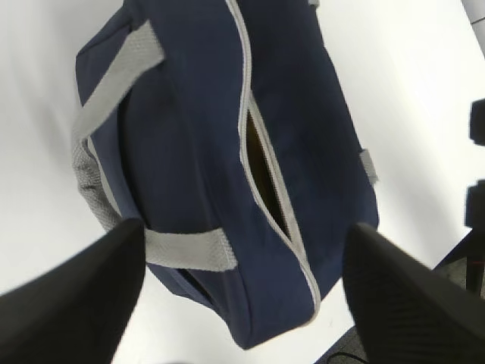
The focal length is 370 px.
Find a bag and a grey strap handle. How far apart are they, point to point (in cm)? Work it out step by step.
Bag: at (214, 133), depth: about 16.7 cm
Grey strap handle: at (204, 250), depth: about 17.0 cm
Gap in the image plane: about 5.4 cm
Depth gap = 17.0 - 16.7 = 0.3 cm
Straight-line distance = sqrt(gap in the image plane^2 + depth gap^2) = sqrt(5.4^2 + 0.3^2) = 5.4 cm
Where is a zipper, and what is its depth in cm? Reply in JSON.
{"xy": [293, 242], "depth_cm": 19.8}
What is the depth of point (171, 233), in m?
0.193
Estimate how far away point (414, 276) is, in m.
0.087
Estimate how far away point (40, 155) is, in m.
0.333
